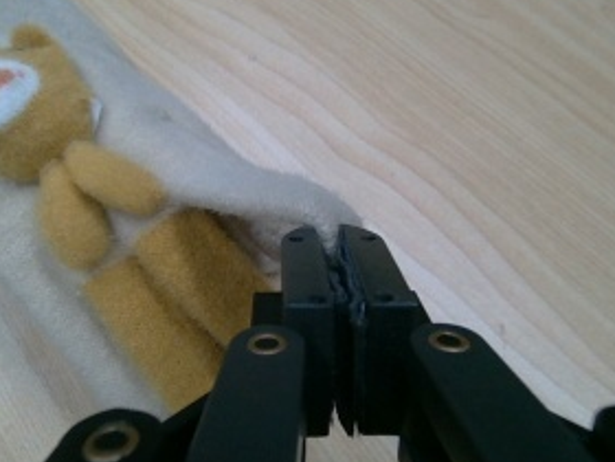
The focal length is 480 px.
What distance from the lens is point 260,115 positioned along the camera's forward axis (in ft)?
0.711

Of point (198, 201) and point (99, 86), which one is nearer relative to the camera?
point (198, 201)

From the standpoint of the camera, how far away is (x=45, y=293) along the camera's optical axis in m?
0.117

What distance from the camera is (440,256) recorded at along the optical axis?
0.640 ft

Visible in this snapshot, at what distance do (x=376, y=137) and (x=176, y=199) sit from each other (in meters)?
0.121

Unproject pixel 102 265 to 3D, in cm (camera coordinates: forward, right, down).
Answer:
(12.1, -5.3, 0.9)

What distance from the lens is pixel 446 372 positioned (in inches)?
2.57

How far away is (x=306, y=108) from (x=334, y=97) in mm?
16

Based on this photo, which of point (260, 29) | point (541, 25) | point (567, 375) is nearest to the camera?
point (567, 375)

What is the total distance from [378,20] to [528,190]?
117mm

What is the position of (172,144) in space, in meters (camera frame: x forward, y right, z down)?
(0.130, -0.038, -0.024)

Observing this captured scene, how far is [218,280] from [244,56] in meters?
0.150

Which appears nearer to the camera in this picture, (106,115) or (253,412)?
(253,412)

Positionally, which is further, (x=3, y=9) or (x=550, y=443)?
(x=3, y=9)

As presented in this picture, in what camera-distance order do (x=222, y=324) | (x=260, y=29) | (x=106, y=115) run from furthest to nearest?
(x=260, y=29) > (x=106, y=115) > (x=222, y=324)

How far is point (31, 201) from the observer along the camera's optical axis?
128mm

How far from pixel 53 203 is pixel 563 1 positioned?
0.288 m

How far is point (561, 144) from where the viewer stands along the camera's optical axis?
0.228m

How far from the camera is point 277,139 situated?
212 mm

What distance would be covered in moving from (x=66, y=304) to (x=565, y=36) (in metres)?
0.275

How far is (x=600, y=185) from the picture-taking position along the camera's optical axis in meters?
0.220

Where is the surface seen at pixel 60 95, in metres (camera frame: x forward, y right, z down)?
(0.137, -0.073, -0.040)

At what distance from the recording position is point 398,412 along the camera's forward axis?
0.077 metres
